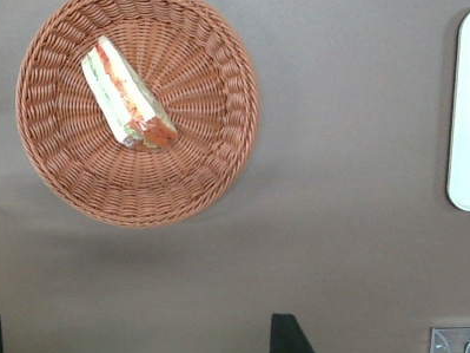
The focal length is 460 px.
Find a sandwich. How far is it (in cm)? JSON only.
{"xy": [127, 92], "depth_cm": 50.2}
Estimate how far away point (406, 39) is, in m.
0.573
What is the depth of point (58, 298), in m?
0.669
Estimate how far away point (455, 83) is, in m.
0.582
